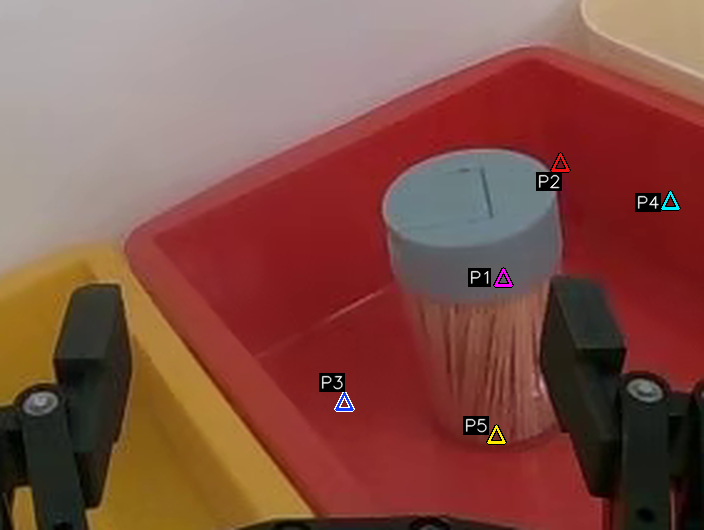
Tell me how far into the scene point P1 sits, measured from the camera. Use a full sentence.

Point P1 appears at a camera distance of 28.2 centimetres.

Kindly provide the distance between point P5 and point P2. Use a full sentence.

Measured in 3D, the distance from point P5 to point P2 is 13.4 centimetres.

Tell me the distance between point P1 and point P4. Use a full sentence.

The vector from point P1 to point P4 has a length of 10.8 centimetres.

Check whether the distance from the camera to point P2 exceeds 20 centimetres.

Yes

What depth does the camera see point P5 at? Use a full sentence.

Point P5 lies at roughly 32.1 centimetres from the camera.

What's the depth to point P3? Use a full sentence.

Point P3 is at a depth of 35.2 centimetres.

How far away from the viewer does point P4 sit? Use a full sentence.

The image puts point P4 at a depth of 35.8 centimetres.

